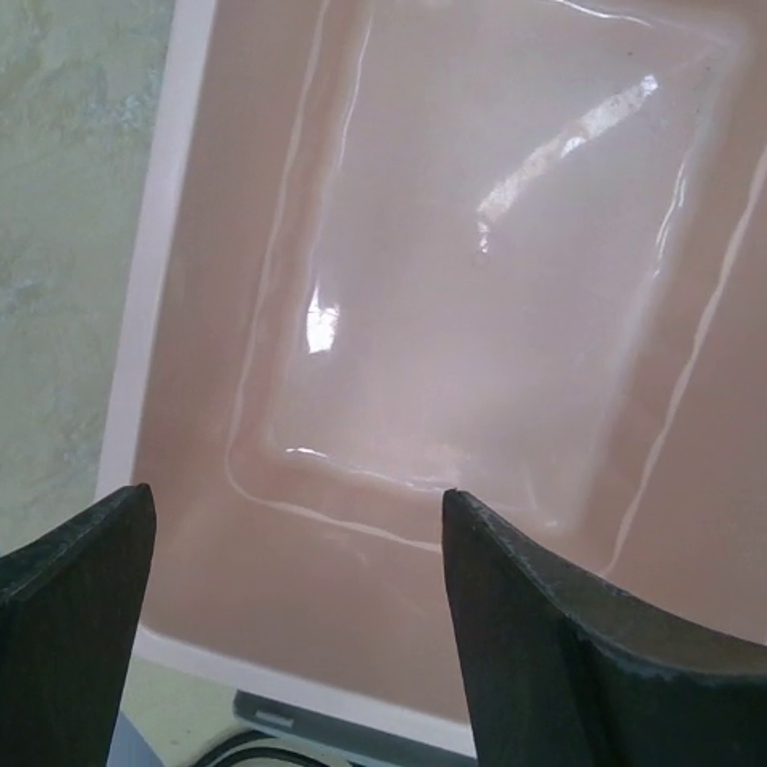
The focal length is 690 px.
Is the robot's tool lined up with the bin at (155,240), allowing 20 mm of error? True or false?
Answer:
False.
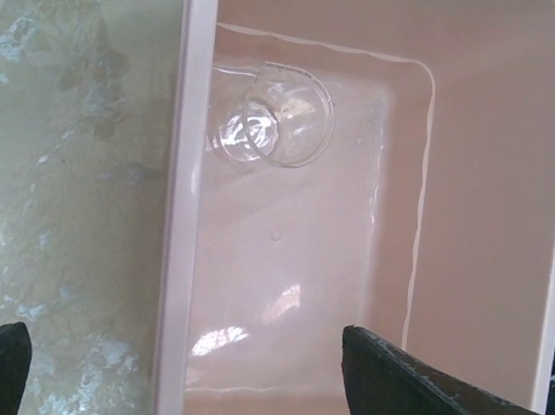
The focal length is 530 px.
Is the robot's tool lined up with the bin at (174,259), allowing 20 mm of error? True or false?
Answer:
False.
